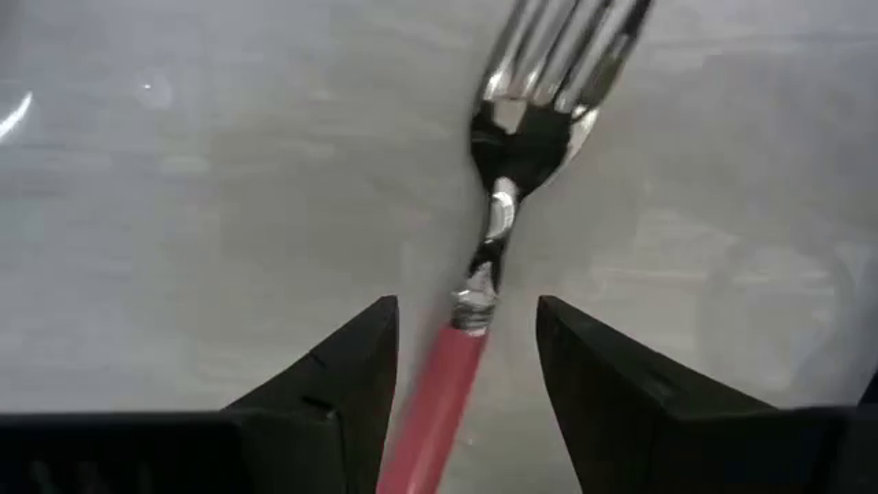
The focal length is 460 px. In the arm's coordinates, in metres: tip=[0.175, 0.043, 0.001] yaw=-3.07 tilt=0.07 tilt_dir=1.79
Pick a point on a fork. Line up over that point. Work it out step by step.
Fork: at (497, 235)
Where the gripper would land: (476, 261)
Offset right in the image ≈ 0.006 m
Offset up in the image ≈ 0.009 m
Image right, in the arm's axes = (cos(yaw), sin(yaw)) = (cos(-3.07), sin(-3.07)) = (-0.997, -0.072)
Image up, in the arm's axes = (-sin(yaw), cos(yaw)) = (0.072, -0.997)
Move = offset right * image right + offset up * image up = 0.006 * (-0.997, -0.072) + 0.009 * (0.072, -0.997) = (-0.005, -0.009) m
Target = tip + move = (0.175, 0.043) + (-0.005, -0.009) = (0.170, 0.034) m
Length of the move = sqrt((-0.005)^2 + (-0.009)^2) = 0.010 m
Lined up to begin with (within 0.02 m)? 0.010 < 0.02, so yes
